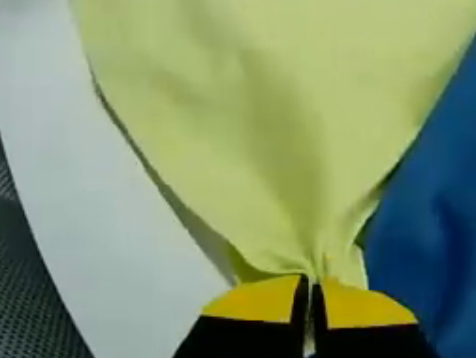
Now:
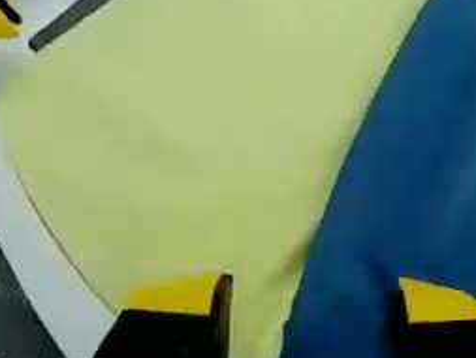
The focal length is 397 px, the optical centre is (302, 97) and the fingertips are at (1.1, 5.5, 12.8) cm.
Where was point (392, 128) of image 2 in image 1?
out of view
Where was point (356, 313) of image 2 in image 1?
[426, 266]
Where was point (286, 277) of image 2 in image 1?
[368, 203]
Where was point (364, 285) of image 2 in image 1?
[436, 238]
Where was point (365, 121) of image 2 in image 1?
[464, 58]
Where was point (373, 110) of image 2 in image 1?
[472, 49]
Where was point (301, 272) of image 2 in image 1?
[378, 202]
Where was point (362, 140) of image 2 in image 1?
[459, 77]
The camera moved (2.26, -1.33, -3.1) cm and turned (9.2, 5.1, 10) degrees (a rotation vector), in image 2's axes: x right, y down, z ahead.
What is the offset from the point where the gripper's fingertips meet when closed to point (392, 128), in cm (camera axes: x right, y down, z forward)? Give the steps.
Match in image 1: out of view, so can't triangulate
Depth by eye ≈ 21.1 cm
Right of the camera = (x − centre x) × depth ÷ focal length = (392 − 302) × 21.1 ÷ 397 = 4.8 cm
Down from the camera = (y − centre y) × depth ÷ focal length = (128 − 97) × 21.1 ÷ 397 = 1.6 cm
From the fingertips = (right, down, depth) − fingertips = (4.8, 1.6, 21.1) − (1.1, 5.5, 12.8) = (3.7, -3.9, 8.3) cm
Would closing now pinch that exact spot? no
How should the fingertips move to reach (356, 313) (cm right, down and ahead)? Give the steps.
Match in image 1: (426, 266)
Lens distortion: too large to triangulate
Depth by eye ≈ 14.8 cm
Right of the camera ≈ 2.2 cm
Down from the camera ≈ 9.0 cm
From the fingertips = (right, down, depth) − fingertips = (2.2, 9.0, 14.8) − (1.1, 5.5, 12.8) = (1.1, 3.5, 2.0) cm
Would closing now pinch that exact spot? no
